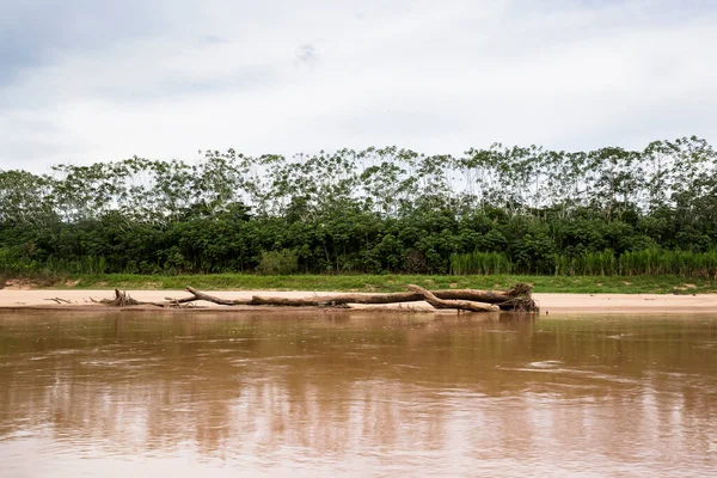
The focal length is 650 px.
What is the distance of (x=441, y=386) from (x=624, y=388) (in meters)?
2.45

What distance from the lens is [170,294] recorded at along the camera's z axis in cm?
3177

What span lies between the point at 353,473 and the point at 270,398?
3002 mm

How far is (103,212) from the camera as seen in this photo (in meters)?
51.3

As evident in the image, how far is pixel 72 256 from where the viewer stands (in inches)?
1881

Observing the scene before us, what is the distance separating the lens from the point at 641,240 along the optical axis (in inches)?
1645

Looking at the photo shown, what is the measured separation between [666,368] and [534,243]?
30.4 metres

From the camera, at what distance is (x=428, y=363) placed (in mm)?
10945

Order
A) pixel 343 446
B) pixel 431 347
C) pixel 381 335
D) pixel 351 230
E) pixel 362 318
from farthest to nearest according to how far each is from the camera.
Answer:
pixel 351 230 > pixel 362 318 > pixel 381 335 > pixel 431 347 > pixel 343 446

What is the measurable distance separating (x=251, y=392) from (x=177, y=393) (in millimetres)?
946

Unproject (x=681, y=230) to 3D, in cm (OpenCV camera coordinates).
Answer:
(2226, -62, 4450)

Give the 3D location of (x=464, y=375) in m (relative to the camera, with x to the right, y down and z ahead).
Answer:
(1.60, 2.07, 9.78)

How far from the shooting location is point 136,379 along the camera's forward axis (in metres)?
9.41

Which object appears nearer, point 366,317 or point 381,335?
point 381,335

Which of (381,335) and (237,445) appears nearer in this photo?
(237,445)

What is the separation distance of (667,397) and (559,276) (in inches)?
1119

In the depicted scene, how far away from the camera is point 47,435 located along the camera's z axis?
21.0 feet

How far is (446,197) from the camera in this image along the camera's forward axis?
5184 cm

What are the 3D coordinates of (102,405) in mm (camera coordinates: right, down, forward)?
(-3069, 1996, 7738)

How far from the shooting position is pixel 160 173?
51250 millimetres

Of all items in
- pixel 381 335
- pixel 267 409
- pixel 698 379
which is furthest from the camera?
pixel 381 335

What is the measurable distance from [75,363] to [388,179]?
1639 inches

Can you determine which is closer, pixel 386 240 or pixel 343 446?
pixel 343 446
